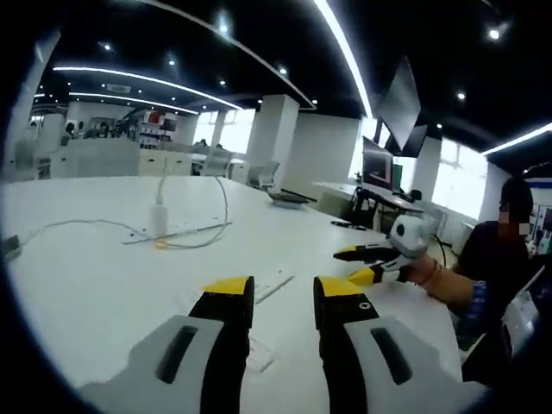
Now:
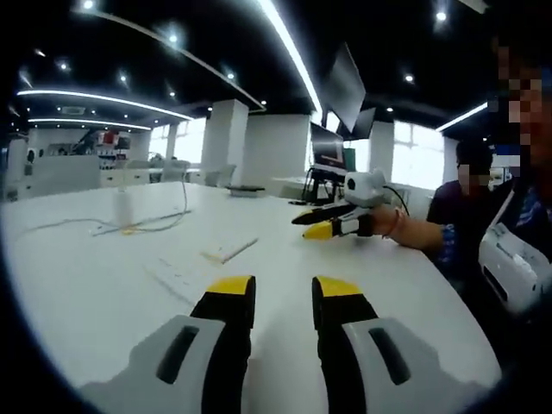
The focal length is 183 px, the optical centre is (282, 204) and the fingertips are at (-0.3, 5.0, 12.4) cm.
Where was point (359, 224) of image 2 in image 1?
[399, 275]
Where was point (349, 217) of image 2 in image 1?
[392, 267]
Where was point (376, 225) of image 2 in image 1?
[413, 273]
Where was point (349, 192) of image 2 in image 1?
[397, 237]
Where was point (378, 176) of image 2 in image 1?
[427, 225]
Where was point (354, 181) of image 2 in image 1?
[403, 227]
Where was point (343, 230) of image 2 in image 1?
[383, 279]
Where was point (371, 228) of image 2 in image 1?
[407, 275]
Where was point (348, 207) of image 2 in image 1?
[392, 252]
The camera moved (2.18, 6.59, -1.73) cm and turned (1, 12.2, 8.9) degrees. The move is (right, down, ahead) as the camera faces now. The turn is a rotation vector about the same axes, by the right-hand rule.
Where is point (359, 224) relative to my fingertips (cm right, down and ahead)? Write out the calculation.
Same point in image 1: (399, 275)
Lens distortion: too large to triangulate
Estimated depth: about 27.2 cm
Right of the camera: about 12.3 cm
Down from the camera: about 3.2 cm
Offset = (right, down, depth) - fingertips = (12.3, 3.2, 27.2) - (-0.3, 5.0, 12.4) = (12.6, -1.8, 14.8) cm
Would the fingertips close on that exact spot? no
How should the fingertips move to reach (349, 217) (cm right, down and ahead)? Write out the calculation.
Same point in image 1: (392, 267)
Lens distortion: too large to triangulate
Estimated depth: about 26.8 cm
Right of the camera: about 10.5 cm
Down from the camera: about 2.0 cm
Offset = (right, down, depth) - fingertips = (10.5, 2.0, 26.8) - (-0.3, 5.0, 12.4) = (10.8, -3.0, 14.4) cm
Would the fingertips close on that exact spot? no
